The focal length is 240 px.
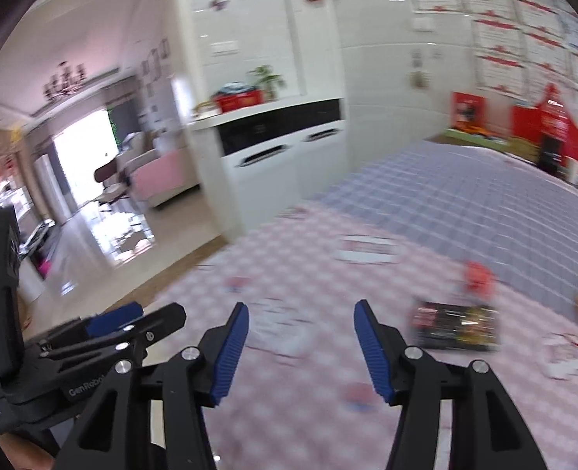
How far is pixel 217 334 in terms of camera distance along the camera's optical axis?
0.089 m

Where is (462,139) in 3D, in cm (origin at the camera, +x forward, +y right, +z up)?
(71.4, 68.2, 39.4)

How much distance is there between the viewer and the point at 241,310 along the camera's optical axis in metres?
0.110

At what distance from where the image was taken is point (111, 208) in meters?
2.556

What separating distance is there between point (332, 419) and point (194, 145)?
139.2 cm

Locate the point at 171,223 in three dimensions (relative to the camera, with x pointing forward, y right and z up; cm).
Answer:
(216.6, -115.5, 12.5)

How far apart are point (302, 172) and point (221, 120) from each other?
1.866ft

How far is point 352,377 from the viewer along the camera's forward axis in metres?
0.166

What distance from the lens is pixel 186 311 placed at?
0.834ft

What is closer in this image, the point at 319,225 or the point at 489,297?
the point at 489,297

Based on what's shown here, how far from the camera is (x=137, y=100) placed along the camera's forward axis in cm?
421.2

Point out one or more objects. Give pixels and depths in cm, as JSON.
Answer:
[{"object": "dark snack wrapper", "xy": [455, 327], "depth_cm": 17.0}, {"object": "white cabinet", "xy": [282, 157], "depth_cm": 120.7}, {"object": "blue-grey checked cloth", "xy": [473, 189], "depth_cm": 38.6}, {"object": "red scrap", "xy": [479, 276], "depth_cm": 20.3}]

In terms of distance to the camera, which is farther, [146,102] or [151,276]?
[146,102]

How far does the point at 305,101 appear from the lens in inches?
45.94

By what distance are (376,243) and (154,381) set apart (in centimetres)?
29.2

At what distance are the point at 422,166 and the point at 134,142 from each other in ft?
17.968

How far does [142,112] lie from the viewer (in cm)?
435.9

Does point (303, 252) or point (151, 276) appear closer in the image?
point (303, 252)
